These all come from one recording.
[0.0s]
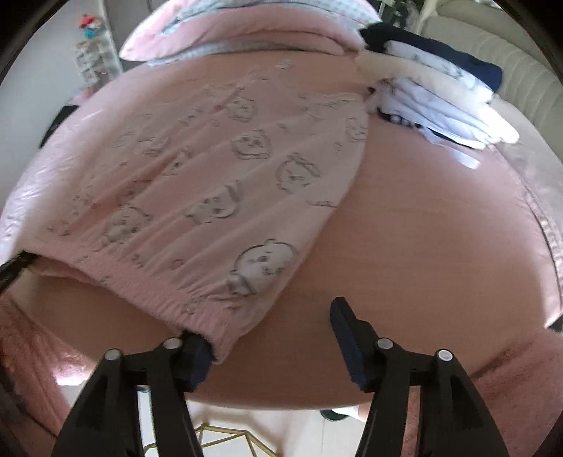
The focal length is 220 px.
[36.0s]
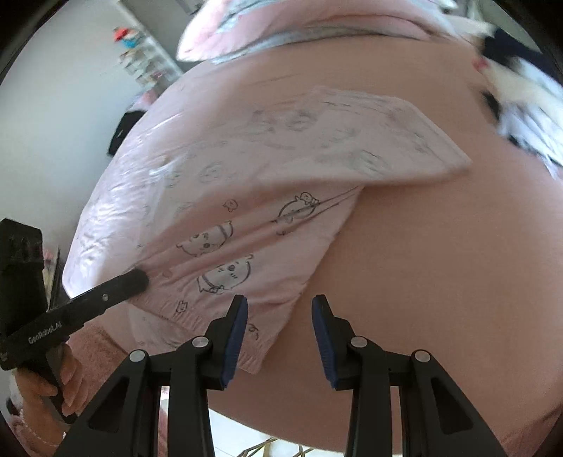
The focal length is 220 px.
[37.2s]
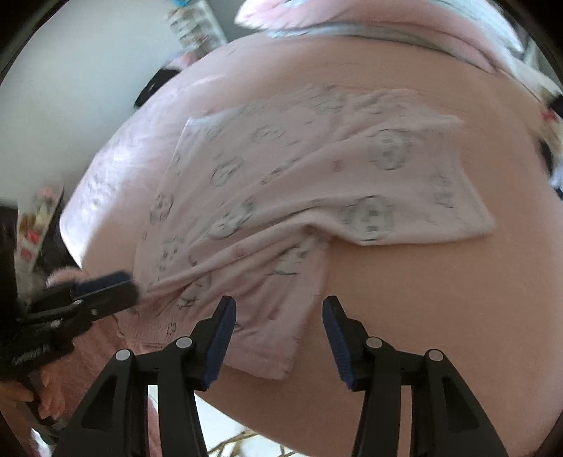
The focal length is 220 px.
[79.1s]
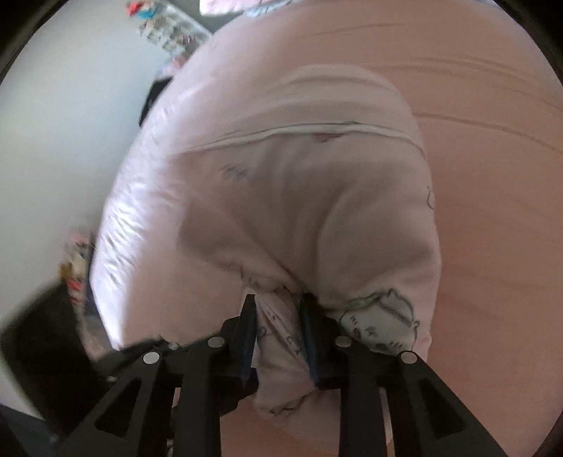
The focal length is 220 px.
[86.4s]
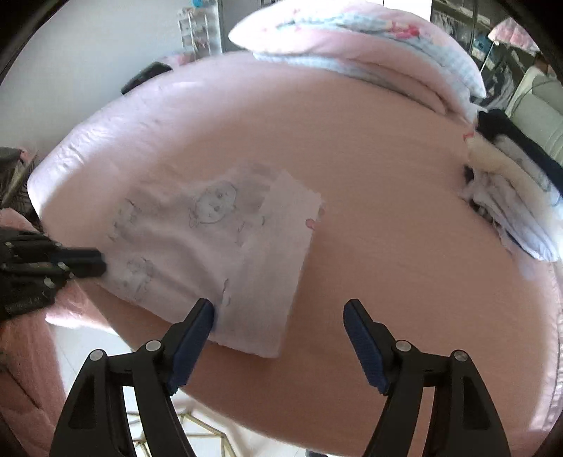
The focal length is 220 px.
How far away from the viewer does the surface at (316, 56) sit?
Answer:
Close to 471 mm.
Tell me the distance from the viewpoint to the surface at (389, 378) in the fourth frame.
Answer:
About 55 mm from the camera.
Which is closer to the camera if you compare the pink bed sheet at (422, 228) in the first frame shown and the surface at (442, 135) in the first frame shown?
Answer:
The closer one is the pink bed sheet at (422, 228) in the first frame shown.
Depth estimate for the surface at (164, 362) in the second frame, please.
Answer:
Roughly 65 mm.
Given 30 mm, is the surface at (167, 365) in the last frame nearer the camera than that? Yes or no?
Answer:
no
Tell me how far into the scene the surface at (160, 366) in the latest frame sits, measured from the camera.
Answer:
Roughly 64 mm from the viewpoint.
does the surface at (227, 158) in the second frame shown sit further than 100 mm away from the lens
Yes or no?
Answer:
yes
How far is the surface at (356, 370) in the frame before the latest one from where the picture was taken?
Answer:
Roughly 56 mm.
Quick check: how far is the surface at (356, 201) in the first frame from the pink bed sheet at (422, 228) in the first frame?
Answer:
My estimate is 70 mm.
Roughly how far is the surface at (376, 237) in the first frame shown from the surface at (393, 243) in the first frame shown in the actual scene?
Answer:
It comes to 16 mm.
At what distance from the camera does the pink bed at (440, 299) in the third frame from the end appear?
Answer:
About 119 mm.
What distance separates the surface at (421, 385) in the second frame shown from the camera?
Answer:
About 47 mm.
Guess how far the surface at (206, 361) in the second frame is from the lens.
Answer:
Maybe 68 mm.
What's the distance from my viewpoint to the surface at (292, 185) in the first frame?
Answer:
I'd estimate 159 mm.
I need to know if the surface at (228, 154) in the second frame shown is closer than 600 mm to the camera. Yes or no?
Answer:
yes
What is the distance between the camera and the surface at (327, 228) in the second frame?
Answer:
It's about 191 mm away.
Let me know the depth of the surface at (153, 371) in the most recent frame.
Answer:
It's 57 mm away.
